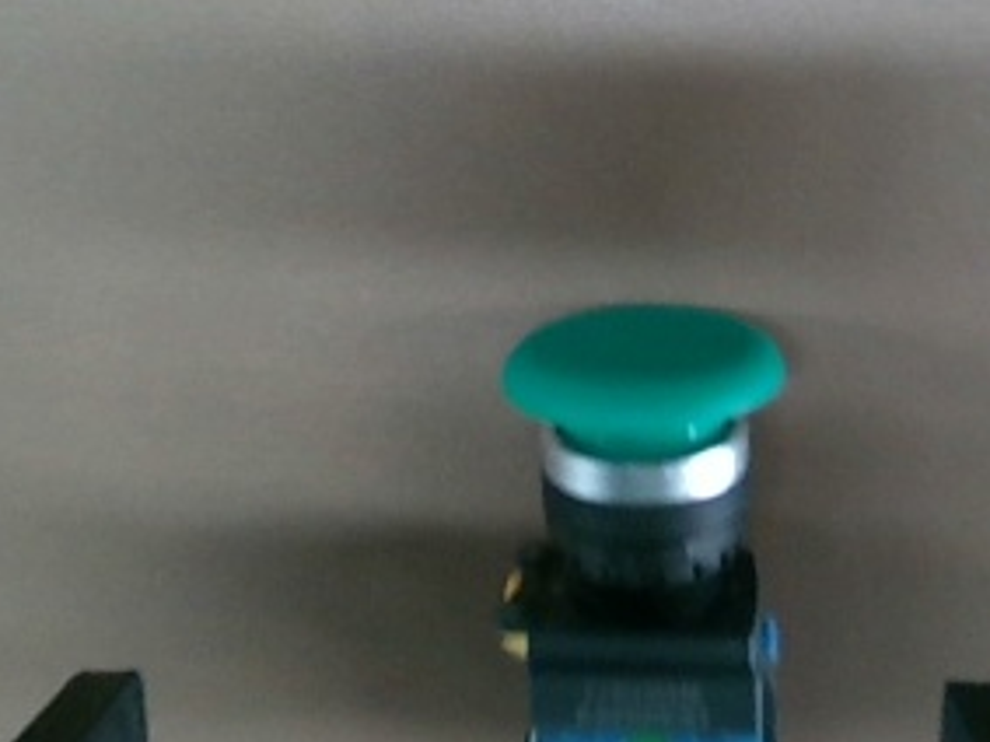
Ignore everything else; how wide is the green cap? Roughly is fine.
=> Approximately 0.04 meters.
